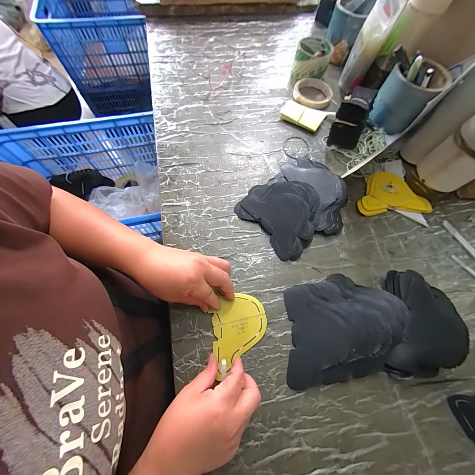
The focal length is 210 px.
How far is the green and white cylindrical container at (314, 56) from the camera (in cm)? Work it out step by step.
Edge pixels: (311, 36), (311, 78)
Real size ≈ 10.6 cm
Apparent size = 78 - 36 = 42 px
Depth = focal length · real size / apparent size = 210 · 10.6 / 42 = 53.0 cm
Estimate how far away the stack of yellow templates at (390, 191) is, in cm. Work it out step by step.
Edge pixels: (357, 208), (431, 204)
Real size ≈ 14.8 cm
Apparent size = √((431 - 357)² + (208 - 204)²) = 74 px
Depth = focal length · real size / apparent size = 210 · 14.8 / 74 = 42.0 cm
